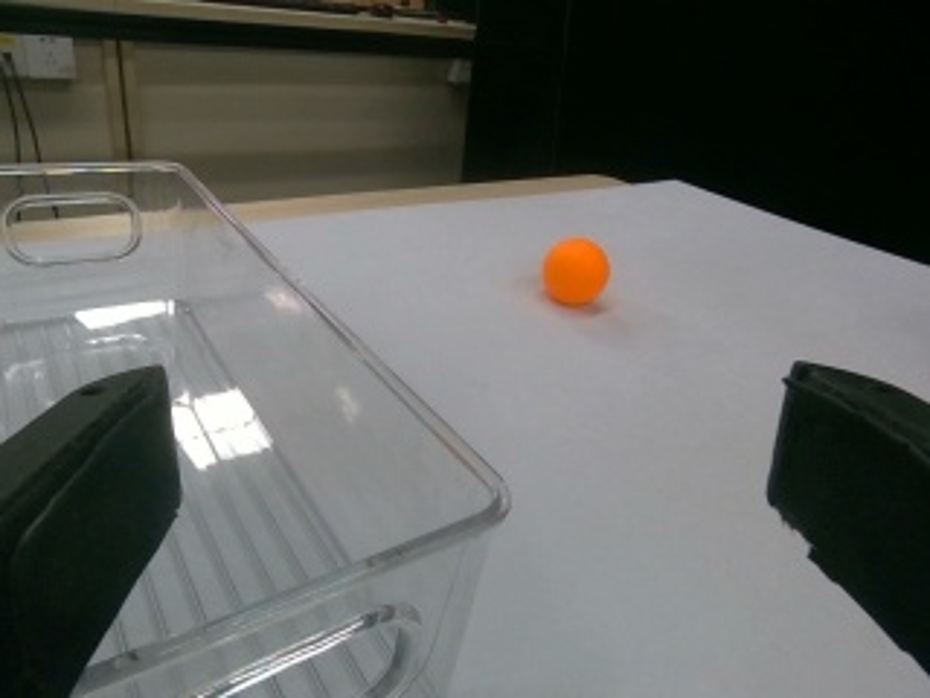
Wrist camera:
1. Let me know whether the orange ball exceeds 17 millimetres in width. Return a boolean.
true
2. Depth to the orange ball, please. Report lengths in mm. A rough figure will do. Digits only.
370
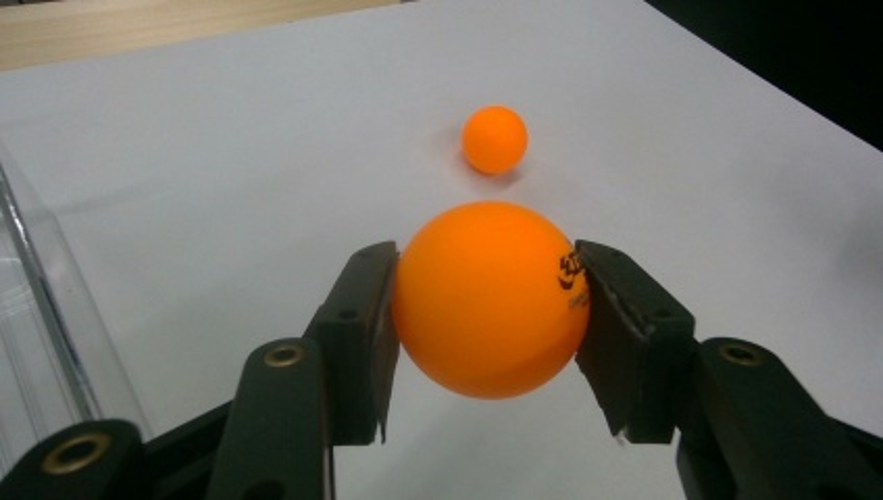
3. Depth to the orange ball at pixel x=494, y=130, please. Report lengths in mm. A rough figure will do. Digits only.
260
